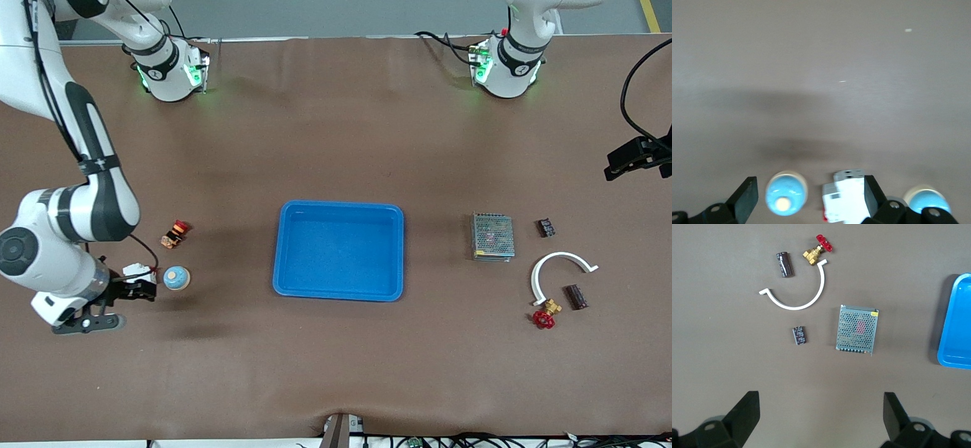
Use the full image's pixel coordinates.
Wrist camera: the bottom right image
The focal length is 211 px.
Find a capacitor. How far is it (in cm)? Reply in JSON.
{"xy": [784, 264], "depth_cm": 54.3}
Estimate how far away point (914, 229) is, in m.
0.55
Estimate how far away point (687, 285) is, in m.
0.58
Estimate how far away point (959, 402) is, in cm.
65.3
